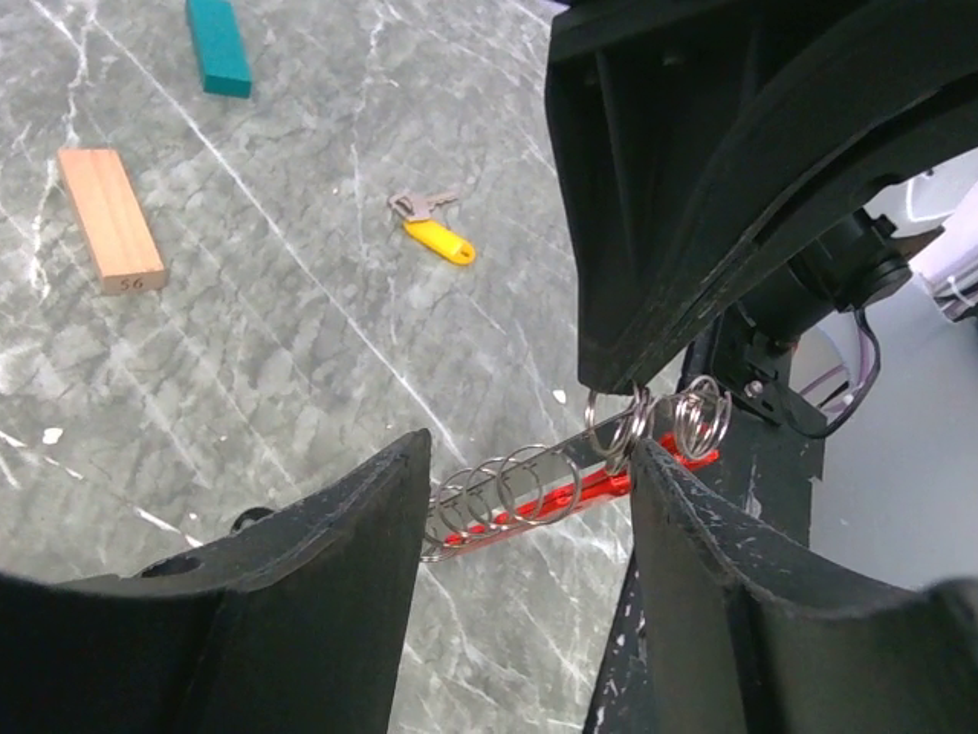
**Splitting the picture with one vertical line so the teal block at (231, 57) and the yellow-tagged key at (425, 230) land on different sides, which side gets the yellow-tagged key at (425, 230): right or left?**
Right.

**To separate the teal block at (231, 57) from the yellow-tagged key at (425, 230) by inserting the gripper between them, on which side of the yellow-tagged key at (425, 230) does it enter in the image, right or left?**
Left.

